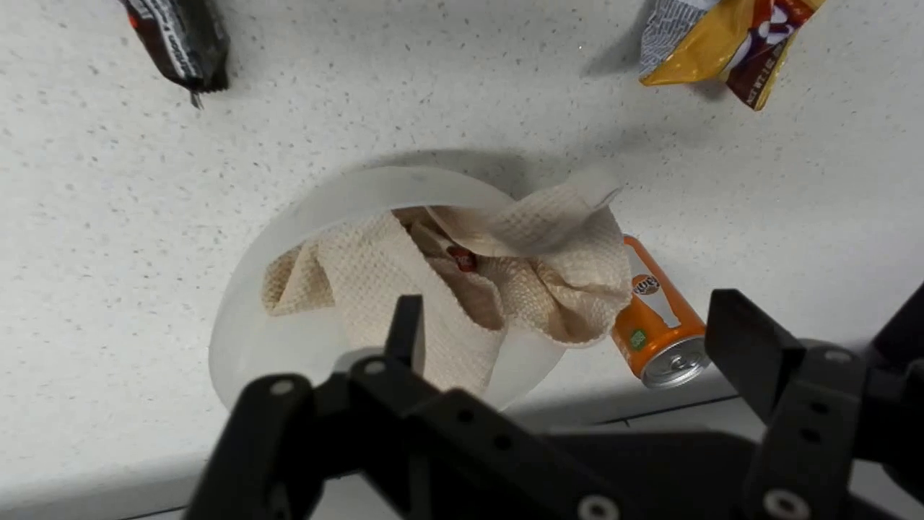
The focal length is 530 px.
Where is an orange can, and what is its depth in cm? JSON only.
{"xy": [659, 331], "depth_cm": 33.3}
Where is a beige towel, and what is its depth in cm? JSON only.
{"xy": [546, 280], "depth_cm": 29.9}
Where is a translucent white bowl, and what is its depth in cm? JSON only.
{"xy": [261, 345], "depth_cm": 28.2}
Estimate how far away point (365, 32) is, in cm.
25.6
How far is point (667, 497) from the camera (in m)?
0.079
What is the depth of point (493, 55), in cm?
28.1
